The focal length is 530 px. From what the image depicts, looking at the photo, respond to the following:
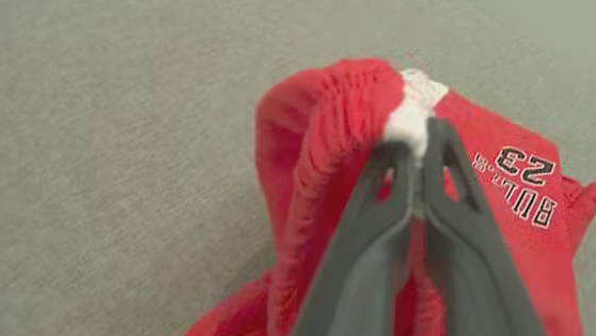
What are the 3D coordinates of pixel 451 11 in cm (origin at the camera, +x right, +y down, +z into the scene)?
(15.0, -15.5, 49.0)

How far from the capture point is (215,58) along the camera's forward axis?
34.9 centimetres

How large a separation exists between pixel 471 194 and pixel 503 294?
0.023 metres

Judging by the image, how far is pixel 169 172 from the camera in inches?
11.28

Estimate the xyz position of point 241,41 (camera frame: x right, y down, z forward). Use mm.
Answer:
(-38, -88, 369)

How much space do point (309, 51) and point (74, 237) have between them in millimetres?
199

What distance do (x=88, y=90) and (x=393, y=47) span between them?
0.225 metres

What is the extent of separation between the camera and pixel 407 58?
405 millimetres

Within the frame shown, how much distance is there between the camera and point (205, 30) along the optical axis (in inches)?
14.38

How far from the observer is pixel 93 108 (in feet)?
0.982

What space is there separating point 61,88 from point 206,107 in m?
0.075

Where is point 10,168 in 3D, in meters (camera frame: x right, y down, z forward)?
(-0.130, -0.001, 0.267)

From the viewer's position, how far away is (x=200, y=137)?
0.304m

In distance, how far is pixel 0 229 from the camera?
0.816 ft

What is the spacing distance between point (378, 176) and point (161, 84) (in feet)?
0.809

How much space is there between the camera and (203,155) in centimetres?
29.8

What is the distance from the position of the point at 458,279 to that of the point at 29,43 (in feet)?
1.020

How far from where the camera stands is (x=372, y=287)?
0.246 ft
